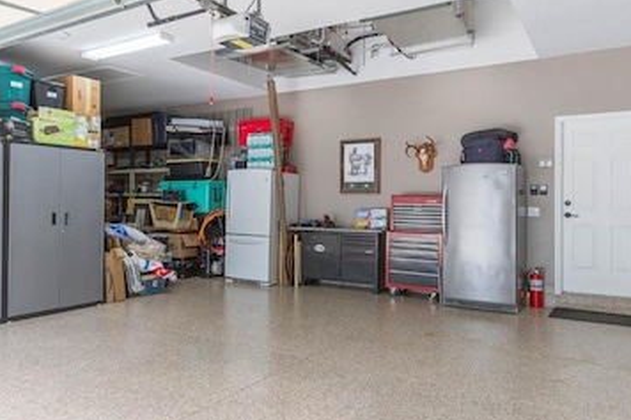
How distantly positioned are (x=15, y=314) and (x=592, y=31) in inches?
247

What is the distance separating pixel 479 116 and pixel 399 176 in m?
1.24

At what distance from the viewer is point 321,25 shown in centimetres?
547

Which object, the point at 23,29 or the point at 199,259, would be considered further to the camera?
the point at 199,259

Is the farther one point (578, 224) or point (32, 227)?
point (578, 224)

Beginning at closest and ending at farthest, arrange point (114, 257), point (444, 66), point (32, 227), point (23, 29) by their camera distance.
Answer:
1. point (23, 29)
2. point (32, 227)
3. point (114, 257)
4. point (444, 66)

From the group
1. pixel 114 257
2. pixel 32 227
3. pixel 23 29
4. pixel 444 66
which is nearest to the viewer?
pixel 23 29

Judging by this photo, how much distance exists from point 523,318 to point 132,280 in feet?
14.1

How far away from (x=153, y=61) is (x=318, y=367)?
422 centimetres

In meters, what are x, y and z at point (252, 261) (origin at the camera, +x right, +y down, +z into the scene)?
(-0.92, 0.73, 7.94)

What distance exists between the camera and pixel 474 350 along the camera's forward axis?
4.79 meters

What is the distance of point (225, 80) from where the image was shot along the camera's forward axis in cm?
773

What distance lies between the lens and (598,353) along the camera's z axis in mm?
4804

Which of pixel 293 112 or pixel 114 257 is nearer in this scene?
pixel 114 257

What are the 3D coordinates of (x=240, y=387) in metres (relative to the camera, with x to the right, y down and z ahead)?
(-0.49, 1.12, 3.54)

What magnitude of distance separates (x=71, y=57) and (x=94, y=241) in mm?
2160

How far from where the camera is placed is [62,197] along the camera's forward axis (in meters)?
5.55

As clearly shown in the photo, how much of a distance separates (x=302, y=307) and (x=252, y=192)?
219 centimetres

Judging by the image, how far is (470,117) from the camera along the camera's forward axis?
7323 mm

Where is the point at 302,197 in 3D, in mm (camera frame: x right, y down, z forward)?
(-237, -194, 8547)

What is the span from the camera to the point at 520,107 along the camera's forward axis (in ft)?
23.2

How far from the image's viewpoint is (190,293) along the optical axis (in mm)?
7009

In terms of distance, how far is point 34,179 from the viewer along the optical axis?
525 cm
